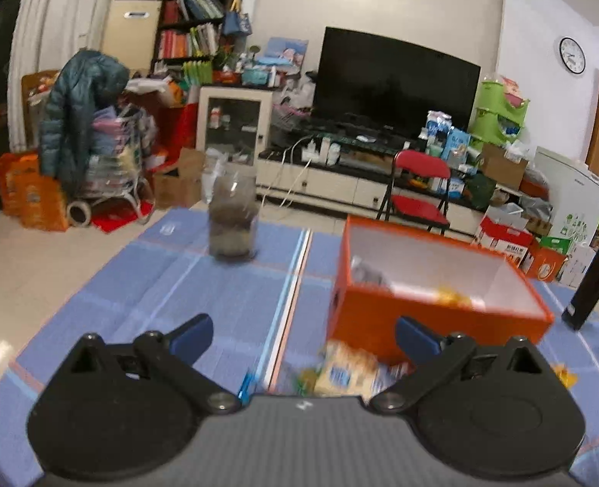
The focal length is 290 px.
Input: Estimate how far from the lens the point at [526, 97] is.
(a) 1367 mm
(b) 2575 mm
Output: a
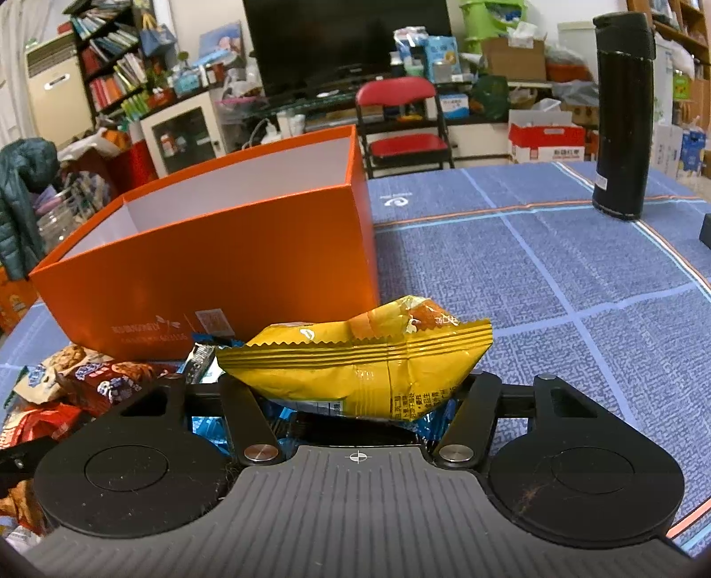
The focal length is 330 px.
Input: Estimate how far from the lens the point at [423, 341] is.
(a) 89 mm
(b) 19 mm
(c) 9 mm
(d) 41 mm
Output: a
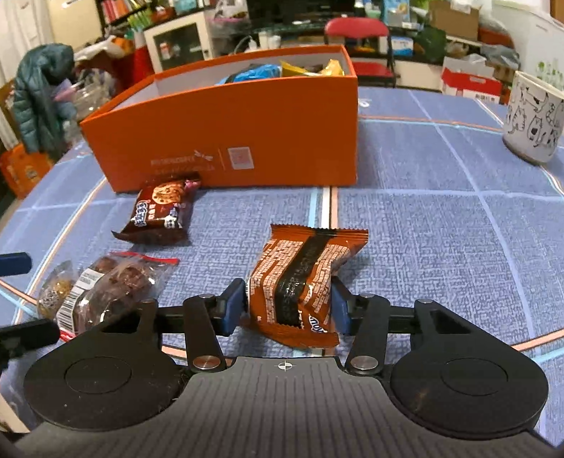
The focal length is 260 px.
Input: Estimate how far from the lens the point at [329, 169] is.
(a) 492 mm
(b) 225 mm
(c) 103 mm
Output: b
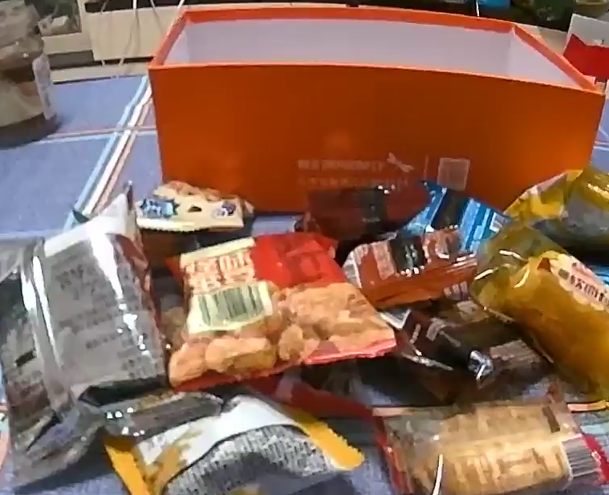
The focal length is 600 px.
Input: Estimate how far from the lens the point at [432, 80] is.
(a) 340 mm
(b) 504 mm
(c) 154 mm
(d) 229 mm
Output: a
